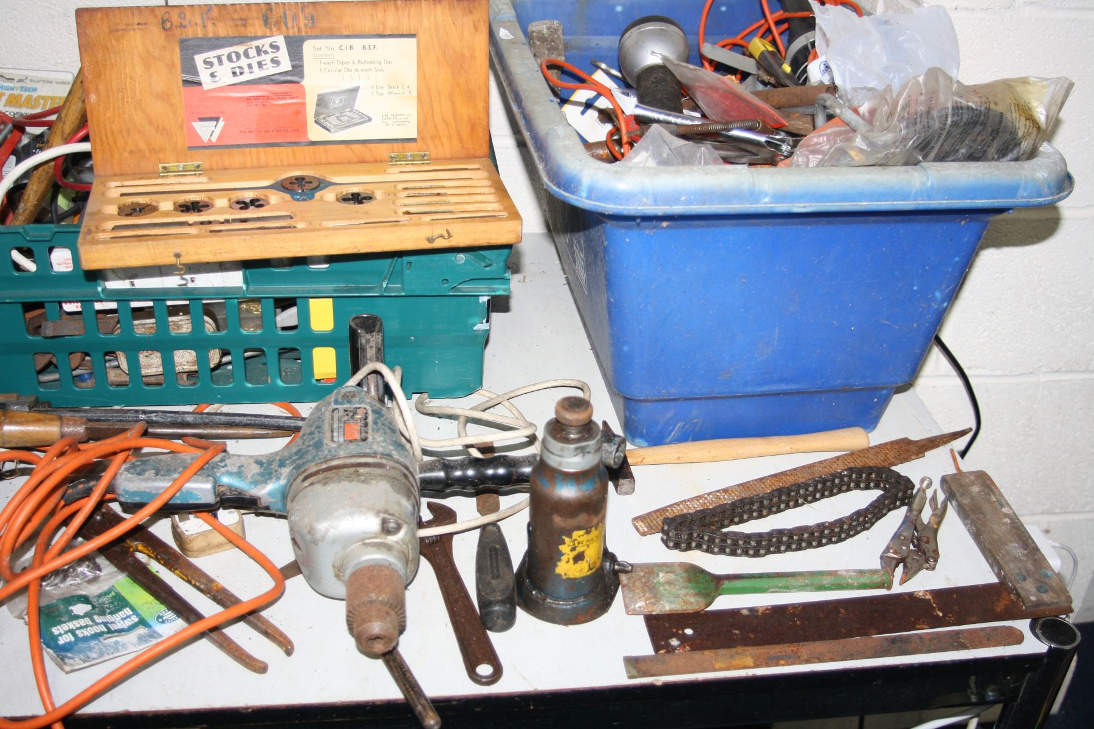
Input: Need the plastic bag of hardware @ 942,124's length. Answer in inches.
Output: 10.6in
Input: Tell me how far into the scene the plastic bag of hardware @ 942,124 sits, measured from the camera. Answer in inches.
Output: 46.3in
